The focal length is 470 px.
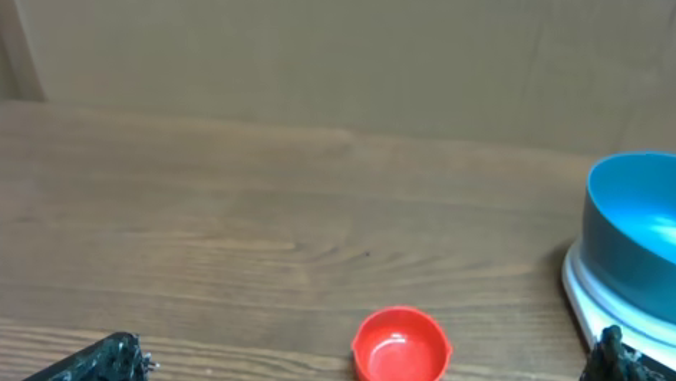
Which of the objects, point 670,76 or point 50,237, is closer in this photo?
point 50,237

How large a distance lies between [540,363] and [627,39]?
420mm

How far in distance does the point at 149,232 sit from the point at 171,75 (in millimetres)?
277

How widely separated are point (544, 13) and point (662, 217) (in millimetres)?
275

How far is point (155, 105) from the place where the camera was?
0.679 metres

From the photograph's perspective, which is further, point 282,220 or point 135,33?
point 135,33

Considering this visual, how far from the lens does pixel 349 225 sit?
0.474 m

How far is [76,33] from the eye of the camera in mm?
637

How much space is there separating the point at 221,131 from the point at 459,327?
0.416 metres

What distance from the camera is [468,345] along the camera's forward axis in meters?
0.351

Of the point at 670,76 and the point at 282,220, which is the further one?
the point at 670,76

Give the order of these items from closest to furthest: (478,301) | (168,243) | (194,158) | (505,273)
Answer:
(478,301) < (505,273) < (168,243) < (194,158)

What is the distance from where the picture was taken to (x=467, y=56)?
0.577 m

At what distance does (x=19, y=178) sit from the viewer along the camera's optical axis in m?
0.531

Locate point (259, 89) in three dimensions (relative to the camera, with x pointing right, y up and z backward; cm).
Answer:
(-10.5, 13.6, -64.3)

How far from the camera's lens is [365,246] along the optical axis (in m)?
0.446

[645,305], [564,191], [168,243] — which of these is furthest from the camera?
[564,191]

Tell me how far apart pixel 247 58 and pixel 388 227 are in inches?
12.14

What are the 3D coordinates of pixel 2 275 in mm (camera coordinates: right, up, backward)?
(-281, -71, -409)

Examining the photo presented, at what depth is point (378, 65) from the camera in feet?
1.972

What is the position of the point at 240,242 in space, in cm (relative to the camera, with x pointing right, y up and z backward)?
(-9.1, -4.9, -44.8)

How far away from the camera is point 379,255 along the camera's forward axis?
0.436m

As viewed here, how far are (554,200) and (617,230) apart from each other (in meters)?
0.215
